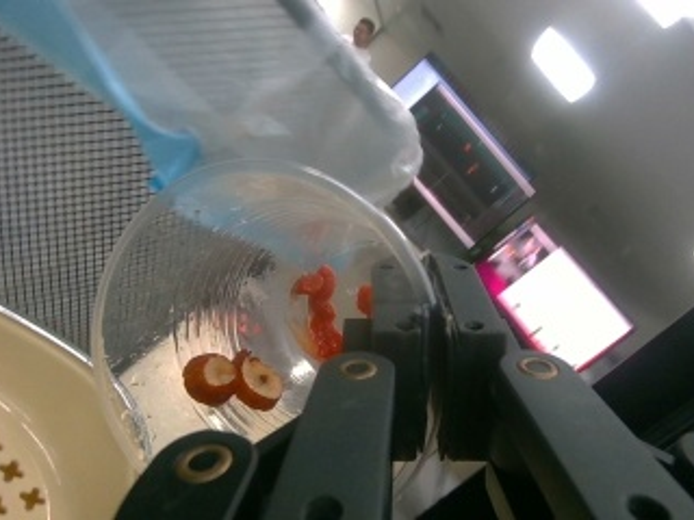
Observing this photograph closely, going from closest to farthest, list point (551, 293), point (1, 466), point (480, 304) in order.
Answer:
point (480, 304) < point (1, 466) < point (551, 293)

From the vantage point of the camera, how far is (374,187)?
197 mm

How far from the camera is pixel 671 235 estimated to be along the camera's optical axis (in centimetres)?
313.7

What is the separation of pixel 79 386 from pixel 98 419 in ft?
0.04

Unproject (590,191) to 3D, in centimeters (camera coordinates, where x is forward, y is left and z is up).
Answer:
(337.3, -180.5, 50.5)

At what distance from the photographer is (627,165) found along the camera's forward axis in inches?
123.59

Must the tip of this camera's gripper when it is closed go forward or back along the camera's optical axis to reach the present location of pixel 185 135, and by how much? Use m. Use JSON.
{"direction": "forward", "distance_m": 0.051}

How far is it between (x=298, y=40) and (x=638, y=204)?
145.24 inches

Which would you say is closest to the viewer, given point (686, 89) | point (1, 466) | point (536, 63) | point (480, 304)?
point (480, 304)

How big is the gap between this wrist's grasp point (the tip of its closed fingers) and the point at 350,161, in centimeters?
8.9

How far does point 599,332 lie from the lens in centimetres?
166.4

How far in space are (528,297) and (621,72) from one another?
2143 millimetres

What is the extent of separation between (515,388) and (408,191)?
1.86 meters

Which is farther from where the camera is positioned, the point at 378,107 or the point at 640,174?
the point at 640,174

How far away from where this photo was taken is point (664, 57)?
280.4 centimetres

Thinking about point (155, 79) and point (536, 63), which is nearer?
point (155, 79)

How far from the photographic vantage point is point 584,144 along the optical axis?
10.767 feet

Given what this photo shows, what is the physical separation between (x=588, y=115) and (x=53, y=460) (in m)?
3.68

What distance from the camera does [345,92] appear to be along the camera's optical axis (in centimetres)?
17.3

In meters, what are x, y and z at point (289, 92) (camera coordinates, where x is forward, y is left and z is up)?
(0.168, 0.020, 0.060)

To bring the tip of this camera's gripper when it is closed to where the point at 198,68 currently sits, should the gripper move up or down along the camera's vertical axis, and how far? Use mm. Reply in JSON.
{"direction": "up", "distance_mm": 70}

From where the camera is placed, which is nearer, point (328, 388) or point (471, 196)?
point (328, 388)

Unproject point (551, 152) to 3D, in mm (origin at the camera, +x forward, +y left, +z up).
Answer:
(3449, -1542, 807)

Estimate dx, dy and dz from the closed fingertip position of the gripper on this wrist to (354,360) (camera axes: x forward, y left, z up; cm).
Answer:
(-3.8, 1.4, -0.9)

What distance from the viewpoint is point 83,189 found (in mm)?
203

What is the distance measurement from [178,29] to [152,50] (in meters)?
0.01

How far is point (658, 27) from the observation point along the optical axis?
2787 millimetres
